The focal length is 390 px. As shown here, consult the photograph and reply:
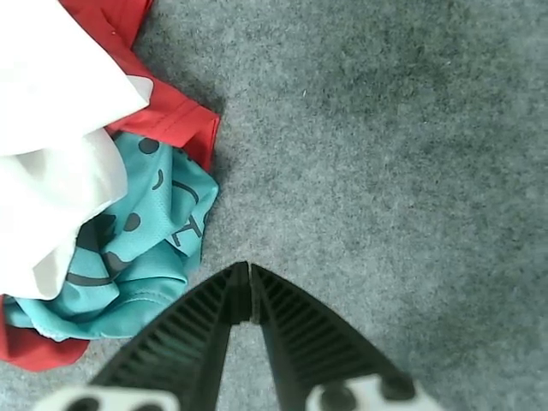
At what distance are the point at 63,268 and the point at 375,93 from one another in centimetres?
18.0

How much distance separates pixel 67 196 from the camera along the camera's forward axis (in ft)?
0.531

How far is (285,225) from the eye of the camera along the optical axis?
233mm

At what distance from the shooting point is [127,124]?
179mm

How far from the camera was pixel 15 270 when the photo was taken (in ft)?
0.530

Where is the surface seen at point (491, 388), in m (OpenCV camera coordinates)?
(0.139, 0.116, 0.247)

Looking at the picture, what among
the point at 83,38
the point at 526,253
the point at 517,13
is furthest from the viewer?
the point at 526,253

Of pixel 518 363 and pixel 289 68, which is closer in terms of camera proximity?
pixel 289 68

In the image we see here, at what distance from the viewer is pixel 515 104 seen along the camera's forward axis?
210 mm

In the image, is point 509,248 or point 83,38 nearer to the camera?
point 83,38

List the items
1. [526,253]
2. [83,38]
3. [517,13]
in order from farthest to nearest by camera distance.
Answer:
[526,253], [517,13], [83,38]

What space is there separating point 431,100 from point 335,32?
0.065m

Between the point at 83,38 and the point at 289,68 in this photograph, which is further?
the point at 289,68

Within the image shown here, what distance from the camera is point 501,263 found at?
9.06 inches

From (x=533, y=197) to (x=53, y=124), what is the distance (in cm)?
25.0

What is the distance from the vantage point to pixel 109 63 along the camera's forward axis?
0.164 metres

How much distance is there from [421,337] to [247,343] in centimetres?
11.0

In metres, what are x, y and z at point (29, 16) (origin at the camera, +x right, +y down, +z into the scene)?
(-0.102, -0.079, 0.161)

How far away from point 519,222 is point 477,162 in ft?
0.144

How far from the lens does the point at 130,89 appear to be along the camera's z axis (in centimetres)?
16.6

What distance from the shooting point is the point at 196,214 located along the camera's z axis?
0.205 meters

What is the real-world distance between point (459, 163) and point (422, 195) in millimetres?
26

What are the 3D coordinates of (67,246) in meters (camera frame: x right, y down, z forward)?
(-0.092, 0.018, 0.174)
